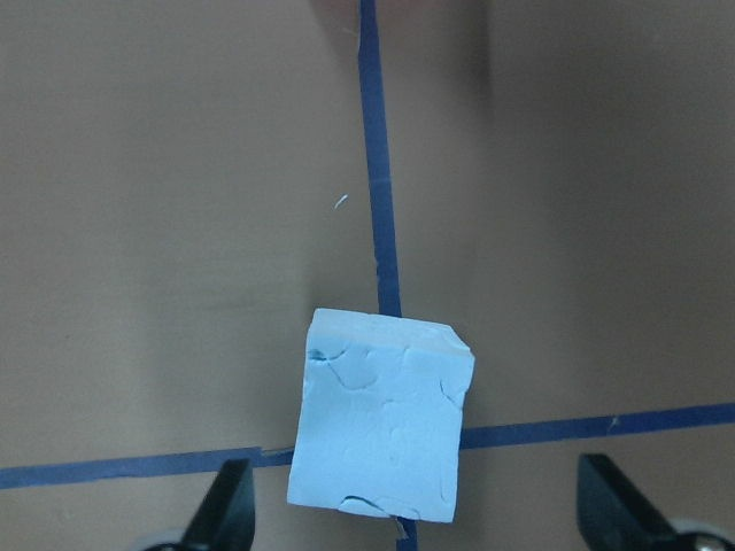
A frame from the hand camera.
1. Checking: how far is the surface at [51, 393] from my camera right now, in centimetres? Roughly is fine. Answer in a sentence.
The range from the camera to the surface at [51, 393] is 24 centimetres.
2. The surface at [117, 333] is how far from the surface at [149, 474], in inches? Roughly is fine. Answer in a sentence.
Taking depth into account, the surface at [149, 474] and the surface at [117, 333] are 3 inches apart.
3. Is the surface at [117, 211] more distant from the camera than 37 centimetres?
no
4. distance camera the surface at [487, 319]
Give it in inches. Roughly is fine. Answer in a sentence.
The distance between the lens and the surface at [487, 319] is 10 inches.
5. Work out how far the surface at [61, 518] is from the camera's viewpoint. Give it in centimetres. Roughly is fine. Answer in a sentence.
The depth of the surface at [61, 518] is 25 centimetres.
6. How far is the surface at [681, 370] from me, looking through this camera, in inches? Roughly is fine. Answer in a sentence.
The surface at [681, 370] sits 10 inches from the camera.
